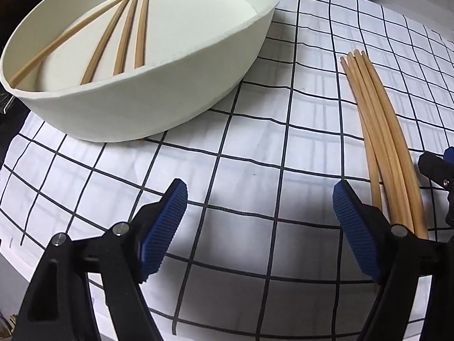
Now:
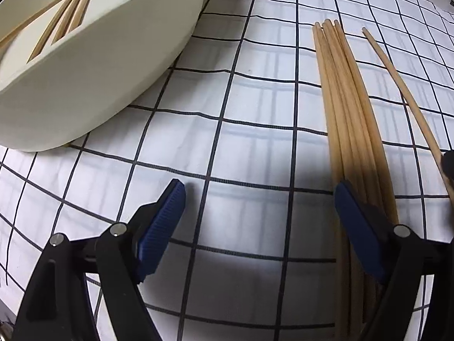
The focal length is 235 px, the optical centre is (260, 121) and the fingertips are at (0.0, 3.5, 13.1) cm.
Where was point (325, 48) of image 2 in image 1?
[358, 74]
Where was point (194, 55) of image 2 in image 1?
[258, 72]
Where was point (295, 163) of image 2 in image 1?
[343, 159]
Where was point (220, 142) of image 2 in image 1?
[289, 141]
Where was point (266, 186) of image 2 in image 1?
[324, 174]
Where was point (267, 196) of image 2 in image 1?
[325, 181]
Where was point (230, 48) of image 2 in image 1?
[286, 69]
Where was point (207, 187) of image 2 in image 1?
[282, 175]
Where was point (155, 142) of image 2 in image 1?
[236, 140]
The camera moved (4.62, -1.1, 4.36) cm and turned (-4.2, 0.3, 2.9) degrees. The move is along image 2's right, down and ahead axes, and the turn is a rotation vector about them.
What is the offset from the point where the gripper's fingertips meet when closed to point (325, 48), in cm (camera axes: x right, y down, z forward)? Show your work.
Same point in image 1: (358, 74)
Lens distortion: too large to triangulate
Depth: about 18.9 cm
Right of the camera: about 5.6 cm
Down from the camera: about -6.2 cm
From the fingertips = (right, down, depth) - fingertips = (5.6, -6.2, 18.9) - (0.0, 3.5, 13.1) = (5.6, -9.7, 5.8) cm
Between the fingers? no
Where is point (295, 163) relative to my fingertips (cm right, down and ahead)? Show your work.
Same point in image 1: (343, 159)
Lens distortion: too large to triangulate
Depth: about 13.6 cm
Right of the camera = (x - centre x) * depth / focal length = (295 - 260) * 13.6 / 235 = 2.0 cm
Down from the camera = (y - centre y) * depth / focal length = (163 - 121) * 13.6 / 235 = 2.4 cm
From the fingertips = (right, down, depth) - fingertips = (2.0, 2.4, 13.6) - (0.0, 3.5, 13.1) = (2.0, -1.1, 0.5) cm
Between the fingers? maybe
